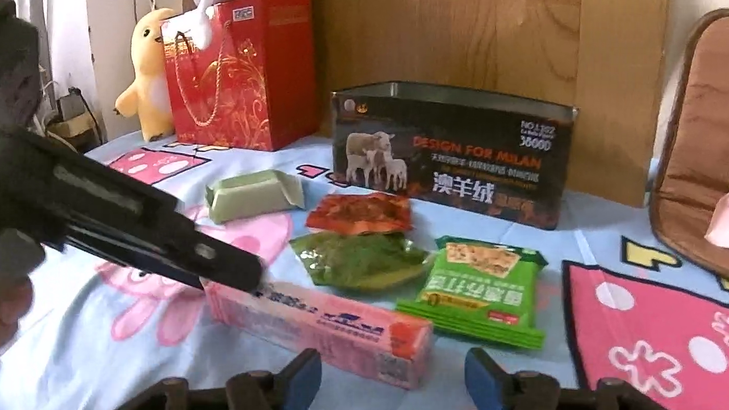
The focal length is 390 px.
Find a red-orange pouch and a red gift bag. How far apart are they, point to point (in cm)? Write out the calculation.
Red-orange pouch: at (360, 212), depth ≈ 26.2 cm
Red gift bag: at (240, 71), depth ≈ 38.3 cm
Offset in the image plane ≈ 23.9 cm
Depth offset = 38.3 − 26.2 = 12.1 cm
Total distance = √(offset in the image plane² + depth offset²) = √(23.9² + 12.1²) = 26.8 cm
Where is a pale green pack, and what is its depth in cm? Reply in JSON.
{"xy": [253, 194], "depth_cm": 28.1}
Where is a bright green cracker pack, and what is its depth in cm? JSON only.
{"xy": [480, 290], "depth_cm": 18.1}
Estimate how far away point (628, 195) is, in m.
0.34
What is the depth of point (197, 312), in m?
0.19
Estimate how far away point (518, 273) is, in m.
0.19
